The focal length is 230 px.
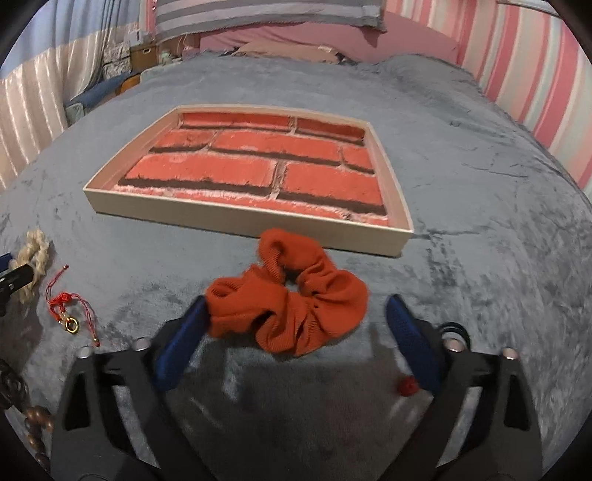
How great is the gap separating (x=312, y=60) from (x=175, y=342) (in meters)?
1.51

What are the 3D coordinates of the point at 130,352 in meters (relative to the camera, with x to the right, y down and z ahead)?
(-0.062, 0.044, 0.061)

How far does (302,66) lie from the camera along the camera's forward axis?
34.30 inches

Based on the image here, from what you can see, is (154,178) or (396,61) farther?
(396,61)

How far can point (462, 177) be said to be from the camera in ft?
1.07

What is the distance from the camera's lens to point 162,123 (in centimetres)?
28.9

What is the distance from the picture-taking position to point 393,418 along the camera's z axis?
105mm

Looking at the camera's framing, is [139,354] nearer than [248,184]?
Yes

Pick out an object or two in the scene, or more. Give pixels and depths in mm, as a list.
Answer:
- orange scrunchie (292, 296): 133 mm
- tray (237, 218): 174 mm

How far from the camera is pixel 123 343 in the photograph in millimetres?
112

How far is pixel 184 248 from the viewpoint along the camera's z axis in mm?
174

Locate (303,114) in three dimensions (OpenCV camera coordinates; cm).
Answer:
(1.1, -19.2, 32.7)

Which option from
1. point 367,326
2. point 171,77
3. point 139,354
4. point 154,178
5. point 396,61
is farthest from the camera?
point 396,61

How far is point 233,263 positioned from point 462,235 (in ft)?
0.85

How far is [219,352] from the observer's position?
0.13 metres

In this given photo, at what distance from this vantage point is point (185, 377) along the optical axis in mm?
110

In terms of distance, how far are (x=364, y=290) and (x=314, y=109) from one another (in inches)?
16.17

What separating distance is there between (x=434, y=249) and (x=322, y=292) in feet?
0.50
